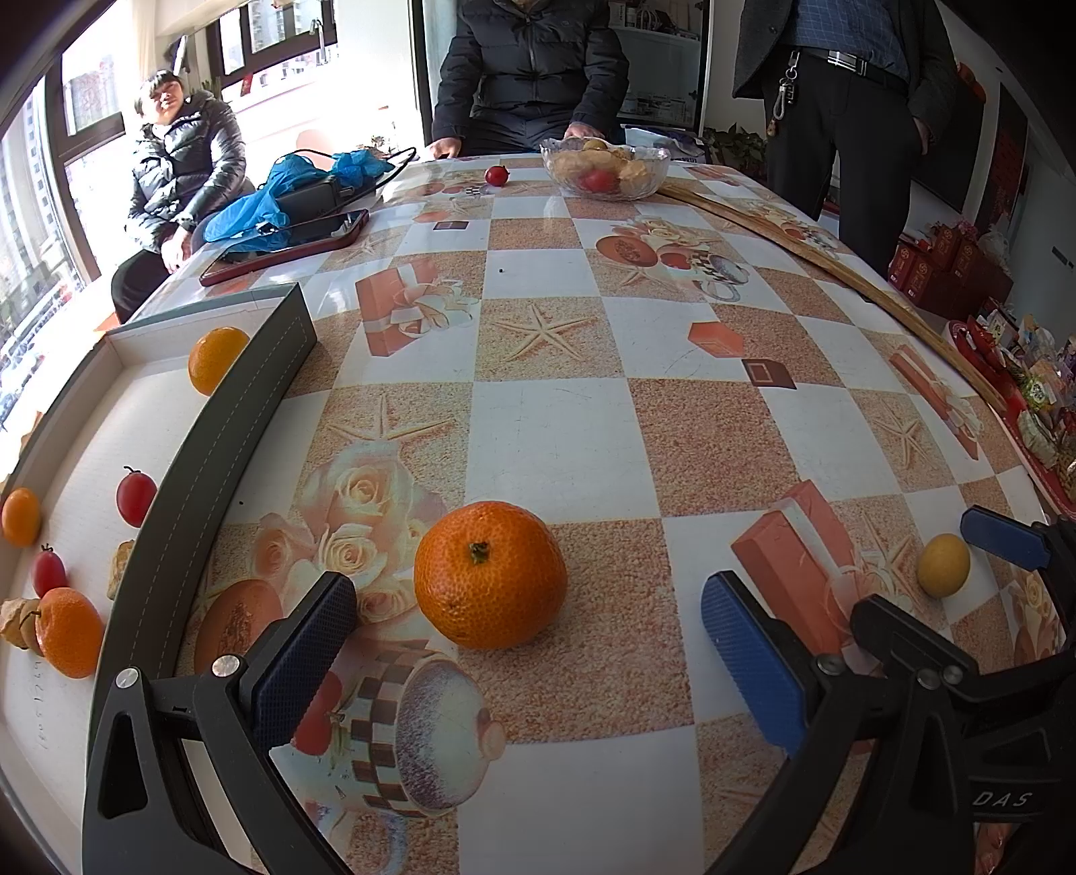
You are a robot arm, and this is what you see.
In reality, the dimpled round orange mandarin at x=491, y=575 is 3.6cm wide.
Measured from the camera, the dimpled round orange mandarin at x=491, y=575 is 8.8cm away.
